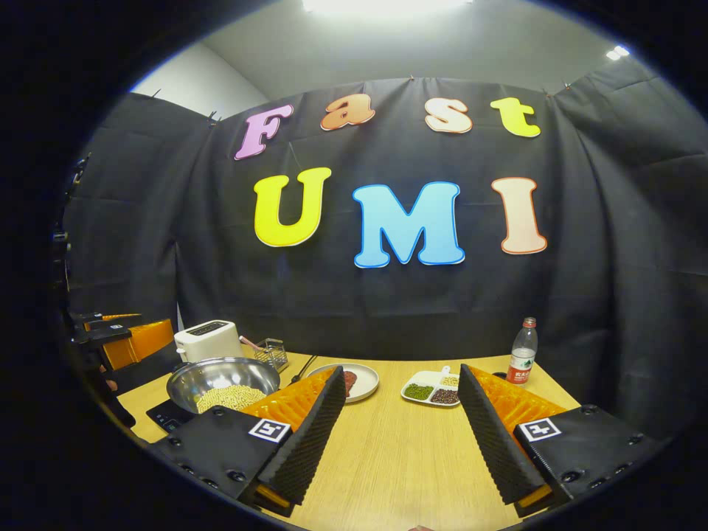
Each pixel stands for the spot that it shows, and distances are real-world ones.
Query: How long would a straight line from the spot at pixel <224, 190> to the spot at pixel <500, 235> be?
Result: 1.130 metres.
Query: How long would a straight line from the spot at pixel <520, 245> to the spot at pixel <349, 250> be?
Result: 0.574 metres.
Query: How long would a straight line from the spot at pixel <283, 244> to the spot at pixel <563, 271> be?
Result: 1.007 metres.
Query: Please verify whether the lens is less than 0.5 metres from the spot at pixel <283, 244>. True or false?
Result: False.
